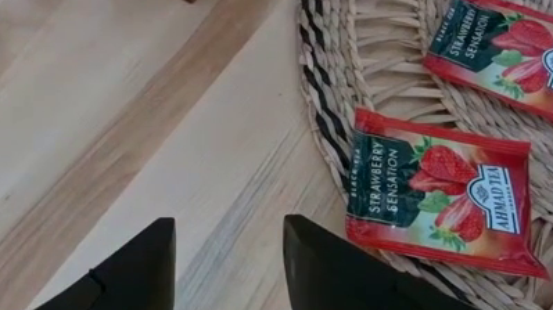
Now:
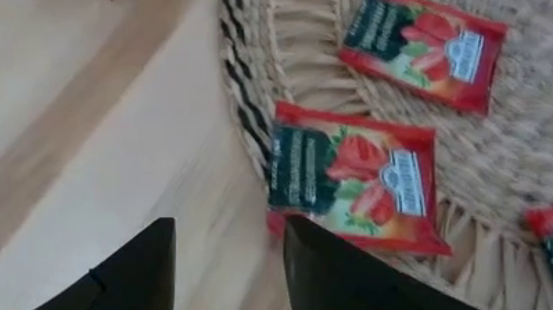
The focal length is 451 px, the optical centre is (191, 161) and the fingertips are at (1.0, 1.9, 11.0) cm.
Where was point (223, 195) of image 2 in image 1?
[300, 202]
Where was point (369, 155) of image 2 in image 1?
[455, 168]
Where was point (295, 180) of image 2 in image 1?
[376, 190]
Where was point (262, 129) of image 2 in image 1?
[341, 136]
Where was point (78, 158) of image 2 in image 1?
[155, 158]
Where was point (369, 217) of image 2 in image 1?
[455, 232]
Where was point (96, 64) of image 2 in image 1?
[174, 67]
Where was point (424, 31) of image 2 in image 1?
[519, 39]
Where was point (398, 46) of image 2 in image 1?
[489, 55]
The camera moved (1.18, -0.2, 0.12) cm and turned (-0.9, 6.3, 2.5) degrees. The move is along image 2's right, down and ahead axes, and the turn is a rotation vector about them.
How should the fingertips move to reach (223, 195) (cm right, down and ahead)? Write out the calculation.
Same point in image 1: (300, 202)
Lens distortion: small
With the camera's turn undone = (300, 202) rotated by (0.9, -6.3, -2.5) degrees = (250, 190)
Shift in x = 250 - 223 = 27 px
Pixels from centre = 250 - 191 = 59 px
Depth = (focal length × move right - pixels from centre × move ahead) / shift = (451 × 1.18 - 59 × 0.12) / 27 = (532.18 - 7.08) / 27 = 525.1 / 27 = 19.4 cm
Right of the camera = (x - centre x) × depth / focal length = (223 - 191) × 19.4 / 451 = 1.4 cm
Down from the camera = (y - centre y) × depth / focal length = (195 - 161) × 19.4 / 451 = 1.5 cm
Offset = (right, down, depth) - fingertips = (1.4, 1.5, 19.4) - (1.0, 1.9, 11.0) = (0.4, -0.4, 8.4) cm
Between the fingers? no
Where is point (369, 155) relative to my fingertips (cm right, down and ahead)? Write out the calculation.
Same point in image 1: (455, 168)
Lens distortion: small, but the point shifts too little to triangulate reliably
Depth by eye ≈ 19.9 cm
Right of the camera = (x - centre x) × depth / focal length = (369 - 191) × 19.9 / 451 = 7.9 cm
Down from the camera = (y - centre y) × depth / focal length = (155 - 161) × 19.9 / 451 = -0.3 cm
Offset = (right, down, depth) - fingertips = (7.9, -0.3, 19.9) - (1.0, 1.9, 11.0) = (6.9, -2.2, 8.9) cm
Between the fingers? no
